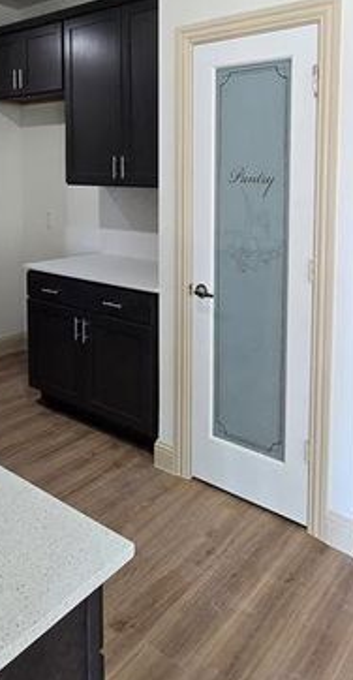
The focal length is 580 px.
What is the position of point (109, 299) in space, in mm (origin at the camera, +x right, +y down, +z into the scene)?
(-347, -219, 3060)

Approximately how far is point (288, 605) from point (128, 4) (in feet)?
9.23

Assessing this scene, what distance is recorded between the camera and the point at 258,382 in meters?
2.53

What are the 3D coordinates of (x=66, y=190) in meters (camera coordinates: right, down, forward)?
(-0.81, -1.11, 4.25)

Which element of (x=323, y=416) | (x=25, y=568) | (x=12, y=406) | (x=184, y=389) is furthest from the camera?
(x=12, y=406)

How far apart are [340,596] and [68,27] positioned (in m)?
3.20

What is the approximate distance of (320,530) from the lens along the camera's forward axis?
239cm

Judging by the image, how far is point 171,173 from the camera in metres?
2.62

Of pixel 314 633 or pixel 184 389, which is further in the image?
pixel 184 389

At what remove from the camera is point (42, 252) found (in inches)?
180

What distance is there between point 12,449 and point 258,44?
233 cm

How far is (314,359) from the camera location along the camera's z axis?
2.27 metres

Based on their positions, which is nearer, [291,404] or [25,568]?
[25,568]

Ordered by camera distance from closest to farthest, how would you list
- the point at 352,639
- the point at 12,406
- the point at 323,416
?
the point at 352,639
the point at 323,416
the point at 12,406

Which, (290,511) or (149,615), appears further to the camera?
(290,511)

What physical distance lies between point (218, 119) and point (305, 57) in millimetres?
460

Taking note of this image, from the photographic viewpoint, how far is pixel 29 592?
81cm

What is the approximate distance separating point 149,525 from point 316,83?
1.88 meters

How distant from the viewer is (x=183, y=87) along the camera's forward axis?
8.04ft

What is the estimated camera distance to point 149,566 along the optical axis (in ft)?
7.50

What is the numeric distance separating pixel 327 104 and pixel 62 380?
7.19 ft

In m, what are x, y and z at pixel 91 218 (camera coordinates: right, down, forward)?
(-0.61, -0.87, 4.10)

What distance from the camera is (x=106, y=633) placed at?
6.53 feet
